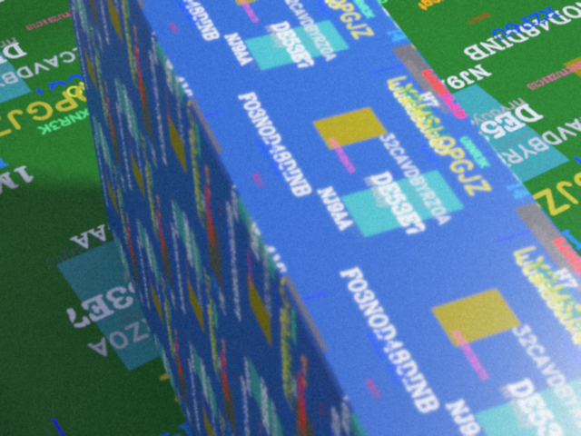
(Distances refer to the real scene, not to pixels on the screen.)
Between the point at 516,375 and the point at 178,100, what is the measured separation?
4.70 inches

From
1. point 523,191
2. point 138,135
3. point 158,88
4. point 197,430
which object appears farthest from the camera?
point 197,430

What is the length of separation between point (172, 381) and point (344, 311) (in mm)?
242

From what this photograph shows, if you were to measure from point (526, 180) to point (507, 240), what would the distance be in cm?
31.5

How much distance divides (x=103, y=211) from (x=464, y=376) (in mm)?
348

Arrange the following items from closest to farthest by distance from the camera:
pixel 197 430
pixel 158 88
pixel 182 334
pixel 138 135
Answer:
pixel 158 88
pixel 138 135
pixel 182 334
pixel 197 430

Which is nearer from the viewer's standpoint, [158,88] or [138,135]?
[158,88]

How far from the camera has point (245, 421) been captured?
0.34 m

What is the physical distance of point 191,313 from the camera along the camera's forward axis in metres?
0.38

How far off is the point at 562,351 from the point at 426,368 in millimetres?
27

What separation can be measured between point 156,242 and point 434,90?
148mm

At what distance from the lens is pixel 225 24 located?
1.050ft

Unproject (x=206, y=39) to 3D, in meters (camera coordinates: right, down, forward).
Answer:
(-0.022, -0.046, 0.315)

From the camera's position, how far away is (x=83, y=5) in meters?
0.43

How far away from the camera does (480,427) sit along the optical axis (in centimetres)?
22.5

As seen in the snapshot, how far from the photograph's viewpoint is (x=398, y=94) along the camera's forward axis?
297 millimetres

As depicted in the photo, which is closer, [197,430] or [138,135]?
[138,135]

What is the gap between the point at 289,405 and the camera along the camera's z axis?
0.915 ft

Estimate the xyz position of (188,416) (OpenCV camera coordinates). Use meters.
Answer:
(-0.039, 0.075, 0.460)

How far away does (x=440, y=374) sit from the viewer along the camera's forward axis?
23.4cm

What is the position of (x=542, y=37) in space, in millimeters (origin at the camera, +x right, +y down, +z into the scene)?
(135, -96, 649)

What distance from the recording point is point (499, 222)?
264mm

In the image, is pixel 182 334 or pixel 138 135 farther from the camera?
pixel 182 334
